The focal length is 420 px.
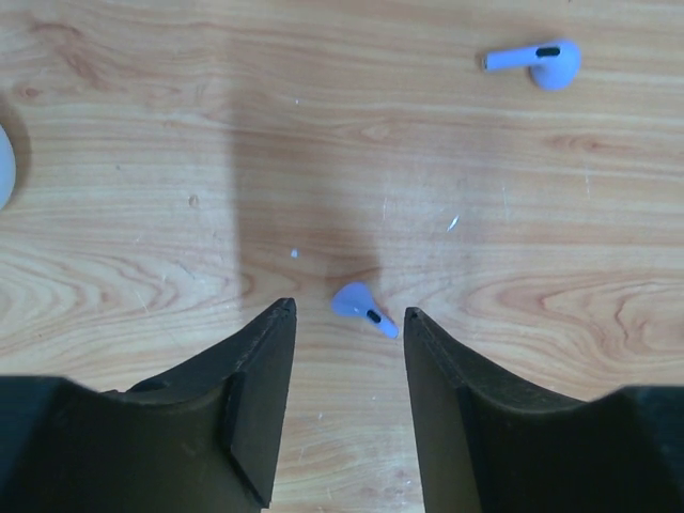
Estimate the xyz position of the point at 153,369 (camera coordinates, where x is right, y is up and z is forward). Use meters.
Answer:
(-0.081, -0.045, 0.172)

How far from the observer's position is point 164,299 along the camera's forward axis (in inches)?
6.41

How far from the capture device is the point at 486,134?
0.516 feet

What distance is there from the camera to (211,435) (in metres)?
0.06

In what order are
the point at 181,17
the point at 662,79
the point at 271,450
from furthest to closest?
the point at 662,79, the point at 181,17, the point at 271,450

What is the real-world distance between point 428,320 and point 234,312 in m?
0.08

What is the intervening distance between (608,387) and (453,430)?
0.18m

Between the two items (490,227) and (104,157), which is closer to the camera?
(104,157)

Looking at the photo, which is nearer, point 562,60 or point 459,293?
point 562,60

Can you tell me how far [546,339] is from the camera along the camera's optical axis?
0.19m

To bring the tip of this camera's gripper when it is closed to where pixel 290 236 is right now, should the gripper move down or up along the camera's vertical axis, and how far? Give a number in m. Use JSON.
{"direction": "up", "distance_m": 0.028}

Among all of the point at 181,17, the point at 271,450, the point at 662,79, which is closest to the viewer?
the point at 271,450

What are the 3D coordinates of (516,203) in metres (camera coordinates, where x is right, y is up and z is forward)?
(0.068, 0.023, 0.168)

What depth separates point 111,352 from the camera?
0.17 meters

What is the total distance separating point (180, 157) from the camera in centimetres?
14.7

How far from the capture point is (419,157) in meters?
0.16

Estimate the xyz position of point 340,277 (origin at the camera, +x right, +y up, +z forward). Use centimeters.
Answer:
(-0.3, -0.7, 16.9)

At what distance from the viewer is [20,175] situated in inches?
5.60

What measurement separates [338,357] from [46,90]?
14.3 cm

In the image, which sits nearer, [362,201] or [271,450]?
[271,450]

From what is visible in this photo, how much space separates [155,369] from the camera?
0.17 m

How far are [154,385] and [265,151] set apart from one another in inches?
3.83

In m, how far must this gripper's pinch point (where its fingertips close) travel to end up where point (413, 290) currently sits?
0.04

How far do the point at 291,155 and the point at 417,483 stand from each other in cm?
17.2

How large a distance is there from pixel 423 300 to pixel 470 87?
85 mm

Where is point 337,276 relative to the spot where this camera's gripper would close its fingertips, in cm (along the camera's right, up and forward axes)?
(-0.4, 1.2, 1.9)

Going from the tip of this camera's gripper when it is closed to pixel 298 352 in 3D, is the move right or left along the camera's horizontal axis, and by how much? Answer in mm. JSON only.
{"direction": "left", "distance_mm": 20}
